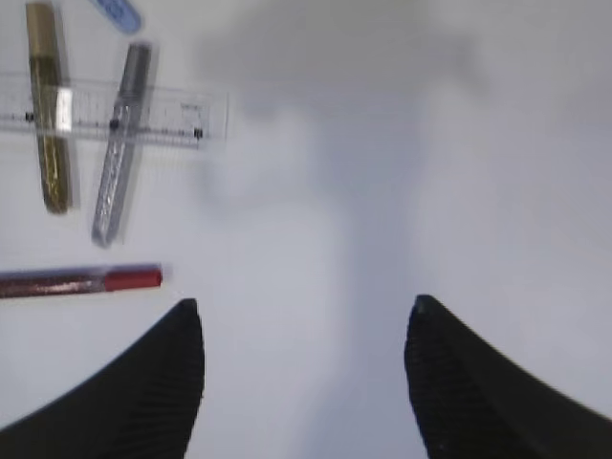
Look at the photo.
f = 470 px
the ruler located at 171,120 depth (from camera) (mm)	296
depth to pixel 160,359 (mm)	87
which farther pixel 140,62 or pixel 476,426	pixel 140,62
